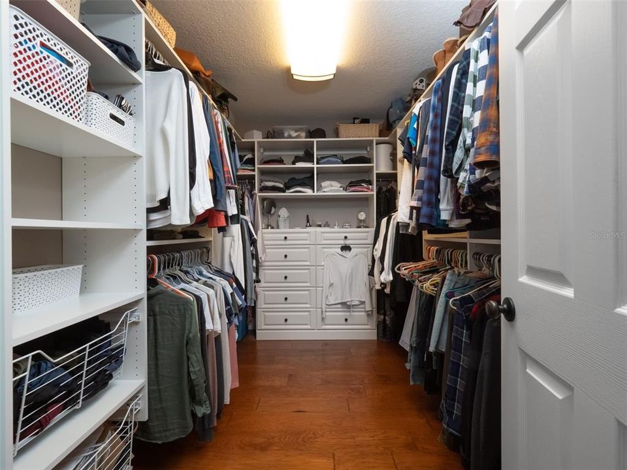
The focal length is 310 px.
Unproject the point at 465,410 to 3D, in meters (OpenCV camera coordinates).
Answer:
(0.61, 0.70, 1.22)

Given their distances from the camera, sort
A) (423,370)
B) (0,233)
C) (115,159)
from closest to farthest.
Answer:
(0,233) < (115,159) < (423,370)

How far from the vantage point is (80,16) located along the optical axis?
1227 mm

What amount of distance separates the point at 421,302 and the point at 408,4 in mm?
1730

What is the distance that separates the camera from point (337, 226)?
352 centimetres

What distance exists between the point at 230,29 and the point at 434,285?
79.7 inches

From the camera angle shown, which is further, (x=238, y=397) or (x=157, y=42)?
(x=238, y=397)

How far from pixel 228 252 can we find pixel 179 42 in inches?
59.2

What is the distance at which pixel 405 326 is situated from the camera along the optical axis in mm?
2475

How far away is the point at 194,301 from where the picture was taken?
4.48 ft

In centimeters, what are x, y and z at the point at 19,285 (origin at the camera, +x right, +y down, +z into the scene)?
(-84, 15, 88)

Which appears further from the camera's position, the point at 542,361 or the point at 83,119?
the point at 83,119

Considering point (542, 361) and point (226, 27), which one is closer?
point (542, 361)

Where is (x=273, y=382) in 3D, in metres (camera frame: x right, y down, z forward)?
(-0.29, 1.07, 2.21)

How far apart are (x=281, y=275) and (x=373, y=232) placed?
102 centimetres

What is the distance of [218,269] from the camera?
205 centimetres

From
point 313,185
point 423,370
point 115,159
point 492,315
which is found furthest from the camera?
point 313,185

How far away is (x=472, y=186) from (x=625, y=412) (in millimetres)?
691

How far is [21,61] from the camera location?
76 cm

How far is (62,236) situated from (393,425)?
6.10 feet

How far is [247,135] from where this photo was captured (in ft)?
10.6

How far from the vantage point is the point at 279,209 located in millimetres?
3529

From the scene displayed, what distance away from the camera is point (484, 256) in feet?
4.91
